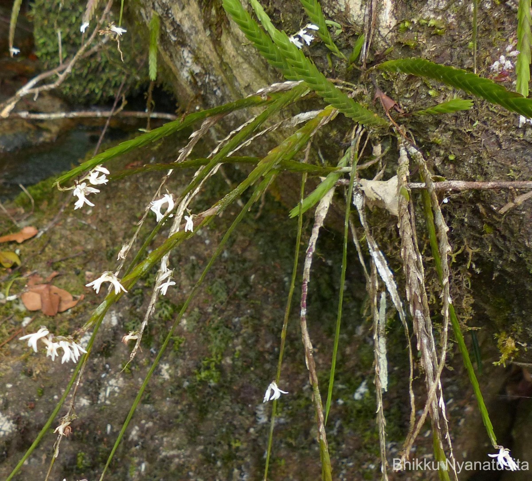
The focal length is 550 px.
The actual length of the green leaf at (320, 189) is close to 5.2 centimetres.
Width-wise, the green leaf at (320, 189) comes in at 0.6 centimetres.
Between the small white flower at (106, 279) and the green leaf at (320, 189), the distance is 13.3 centimetres.
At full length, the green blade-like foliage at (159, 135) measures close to 10.9 centimetres.
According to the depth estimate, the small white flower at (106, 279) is 23.6 centimetres from the camera.
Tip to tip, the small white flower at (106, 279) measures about 1.6 centimetres.
